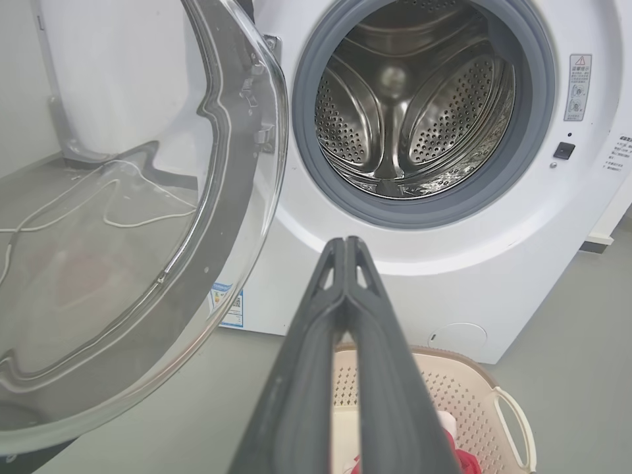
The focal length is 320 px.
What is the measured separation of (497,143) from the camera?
17.78 inches

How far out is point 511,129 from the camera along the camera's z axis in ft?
1.40

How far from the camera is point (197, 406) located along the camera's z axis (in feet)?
1.91

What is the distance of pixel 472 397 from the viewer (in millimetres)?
511

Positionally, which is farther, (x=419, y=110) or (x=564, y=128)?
(x=419, y=110)

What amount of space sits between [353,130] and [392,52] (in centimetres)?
19.9

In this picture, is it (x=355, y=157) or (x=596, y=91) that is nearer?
(x=596, y=91)

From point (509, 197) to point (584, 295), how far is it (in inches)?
29.12

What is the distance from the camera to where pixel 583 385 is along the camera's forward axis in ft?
2.17

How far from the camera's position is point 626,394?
0.65 metres

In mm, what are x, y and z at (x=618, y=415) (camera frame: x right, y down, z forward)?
(638, 383, 606)

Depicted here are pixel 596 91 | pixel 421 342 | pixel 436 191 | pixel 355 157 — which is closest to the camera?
pixel 596 91

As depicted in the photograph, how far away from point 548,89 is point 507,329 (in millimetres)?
440

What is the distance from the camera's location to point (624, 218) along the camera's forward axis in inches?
53.87

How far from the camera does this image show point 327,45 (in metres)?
0.38

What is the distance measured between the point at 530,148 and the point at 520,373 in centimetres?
53.0

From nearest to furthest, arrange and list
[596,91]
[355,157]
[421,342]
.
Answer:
[596,91], [421,342], [355,157]

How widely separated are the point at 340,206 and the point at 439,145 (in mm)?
436

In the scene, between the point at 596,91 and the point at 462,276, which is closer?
the point at 596,91

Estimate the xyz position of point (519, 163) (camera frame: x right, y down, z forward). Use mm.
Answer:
(289, -105, 430)

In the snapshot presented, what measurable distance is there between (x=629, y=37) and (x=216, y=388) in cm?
78.8

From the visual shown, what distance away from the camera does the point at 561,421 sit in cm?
59.4

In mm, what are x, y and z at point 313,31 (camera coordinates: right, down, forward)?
(-4, -246, 380)
